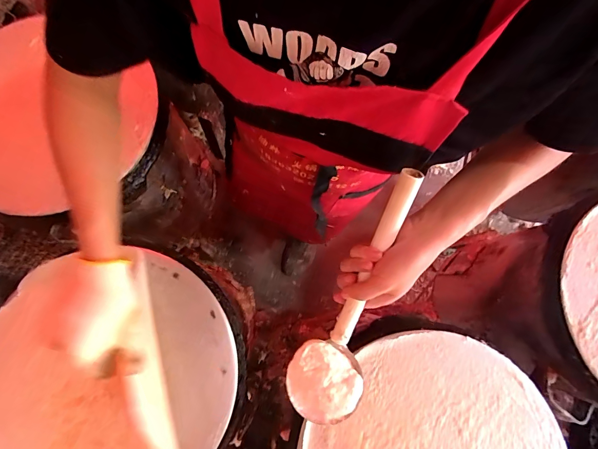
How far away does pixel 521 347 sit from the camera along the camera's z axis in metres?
0.69

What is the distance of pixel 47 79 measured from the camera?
0.34 m

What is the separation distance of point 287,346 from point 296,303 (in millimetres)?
360

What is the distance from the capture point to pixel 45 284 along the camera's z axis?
1.688 feet

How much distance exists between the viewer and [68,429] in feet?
1.56

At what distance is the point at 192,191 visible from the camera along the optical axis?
887mm

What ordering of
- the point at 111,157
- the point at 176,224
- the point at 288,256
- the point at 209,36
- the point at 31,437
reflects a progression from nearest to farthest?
1. the point at 209,36
2. the point at 111,157
3. the point at 31,437
4. the point at 176,224
5. the point at 288,256

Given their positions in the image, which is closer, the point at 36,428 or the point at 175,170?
the point at 36,428

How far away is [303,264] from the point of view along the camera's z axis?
1356 millimetres

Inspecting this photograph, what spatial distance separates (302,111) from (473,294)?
2.324 ft

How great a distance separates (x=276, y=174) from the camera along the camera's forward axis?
56.0 centimetres

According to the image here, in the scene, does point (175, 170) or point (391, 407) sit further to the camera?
point (175, 170)

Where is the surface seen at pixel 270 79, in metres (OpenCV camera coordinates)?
(-0.024, -0.118, 0.282)

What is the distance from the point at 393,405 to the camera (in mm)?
499

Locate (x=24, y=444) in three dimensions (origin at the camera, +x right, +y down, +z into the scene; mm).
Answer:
(-382, 305, 468)

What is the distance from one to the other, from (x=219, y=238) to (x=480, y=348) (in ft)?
3.56

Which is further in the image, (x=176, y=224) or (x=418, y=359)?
(x=176, y=224)

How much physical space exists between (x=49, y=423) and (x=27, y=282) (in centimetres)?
20.5

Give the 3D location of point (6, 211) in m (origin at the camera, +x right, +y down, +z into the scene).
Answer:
(-0.478, -0.021, 0.547)

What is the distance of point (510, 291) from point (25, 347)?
84.7 centimetres

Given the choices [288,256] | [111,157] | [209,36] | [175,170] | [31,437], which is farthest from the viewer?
[288,256]

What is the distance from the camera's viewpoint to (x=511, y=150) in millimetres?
343

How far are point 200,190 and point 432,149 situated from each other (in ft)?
2.42
